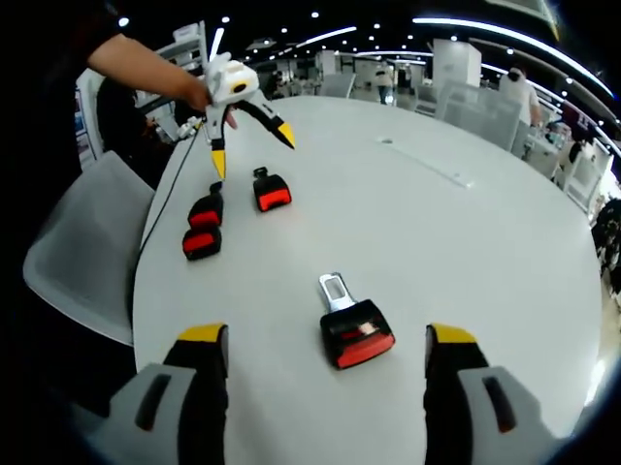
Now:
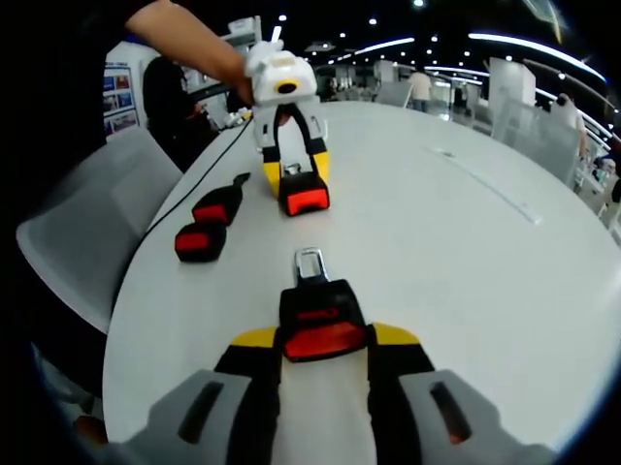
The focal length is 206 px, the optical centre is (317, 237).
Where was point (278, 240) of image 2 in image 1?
[264, 230]
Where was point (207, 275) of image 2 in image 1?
[214, 266]
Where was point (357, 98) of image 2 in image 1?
[300, 91]
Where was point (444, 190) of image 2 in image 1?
[384, 173]
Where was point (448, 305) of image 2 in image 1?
[394, 252]
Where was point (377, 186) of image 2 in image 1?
[330, 178]
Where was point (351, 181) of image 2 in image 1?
[308, 177]
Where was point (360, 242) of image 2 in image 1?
[324, 221]
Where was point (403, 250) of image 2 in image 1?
[355, 222]
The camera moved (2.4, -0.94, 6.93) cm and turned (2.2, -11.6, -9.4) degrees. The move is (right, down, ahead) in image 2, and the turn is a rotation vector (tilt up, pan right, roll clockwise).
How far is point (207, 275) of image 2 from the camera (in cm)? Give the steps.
Match in image 1: (214, 266)
Lens distortion: too large to triangulate
Estimated depth ≈ 17.4 cm
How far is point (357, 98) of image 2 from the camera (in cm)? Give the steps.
Match in image 1: (300, 91)
Lens distortion: too large to triangulate
Estimated depth ≈ 481.5 cm
